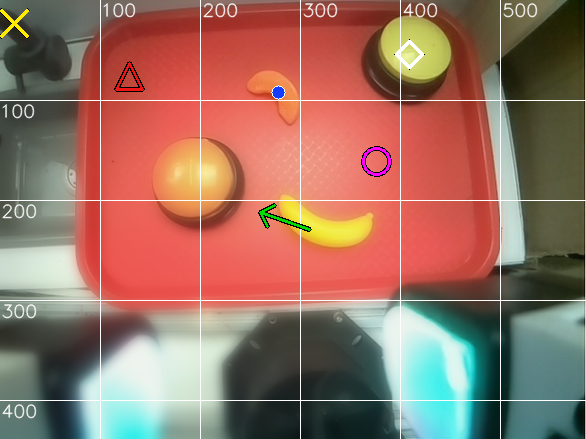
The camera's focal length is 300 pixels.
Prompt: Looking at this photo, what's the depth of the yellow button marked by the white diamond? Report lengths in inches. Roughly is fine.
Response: 11

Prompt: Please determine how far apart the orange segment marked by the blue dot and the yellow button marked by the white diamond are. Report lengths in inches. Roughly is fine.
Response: 5

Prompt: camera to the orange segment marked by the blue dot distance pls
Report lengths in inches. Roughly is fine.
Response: 12

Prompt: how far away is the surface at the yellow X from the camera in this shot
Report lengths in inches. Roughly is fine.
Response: 10

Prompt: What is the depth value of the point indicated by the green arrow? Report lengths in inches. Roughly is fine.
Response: 12

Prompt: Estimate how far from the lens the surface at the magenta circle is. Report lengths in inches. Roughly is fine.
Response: 12

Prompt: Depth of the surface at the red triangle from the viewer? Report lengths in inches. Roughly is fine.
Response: 12

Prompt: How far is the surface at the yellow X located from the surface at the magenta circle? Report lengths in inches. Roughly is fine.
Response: 15

